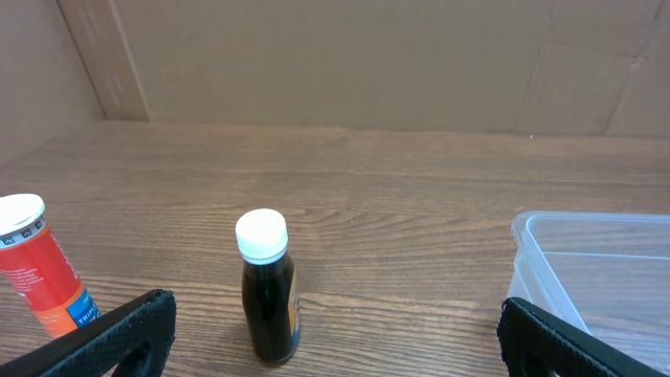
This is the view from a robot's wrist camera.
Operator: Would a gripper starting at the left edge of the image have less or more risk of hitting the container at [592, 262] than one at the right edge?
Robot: Less.
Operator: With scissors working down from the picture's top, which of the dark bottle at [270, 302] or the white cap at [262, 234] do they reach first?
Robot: The white cap.
